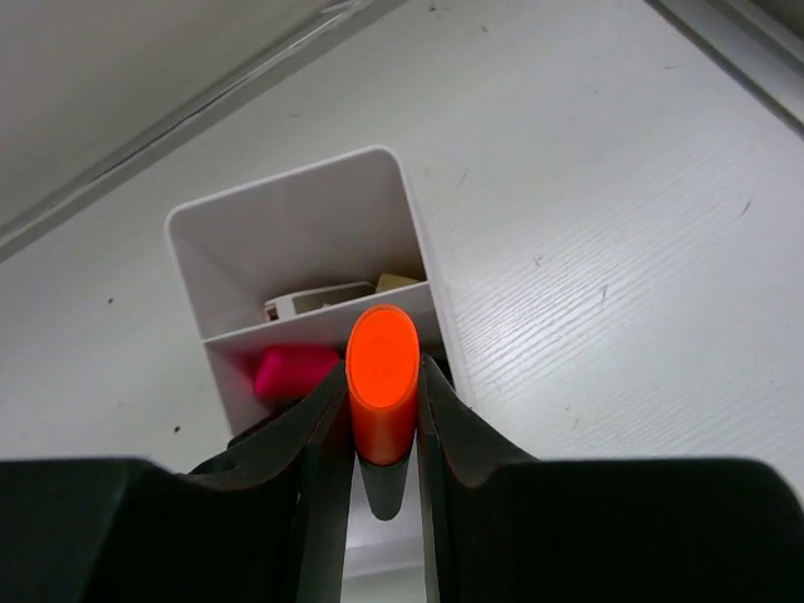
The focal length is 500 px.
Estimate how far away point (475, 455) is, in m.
0.077
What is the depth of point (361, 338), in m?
0.119
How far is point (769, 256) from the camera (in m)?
0.267
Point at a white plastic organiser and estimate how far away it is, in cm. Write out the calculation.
Pixel: (336, 220)
Opposite edges: (200, 334), (435, 264)
Size in the image = sqrt((435 - 200)^2 + (334 - 264)^2) = 245 px
True size: about 9.7 cm
Depth = focal length * true size / size in the image = 500 * 9.7 / 245 = 19.8 cm
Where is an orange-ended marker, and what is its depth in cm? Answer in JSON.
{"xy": [383, 357], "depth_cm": 11.7}
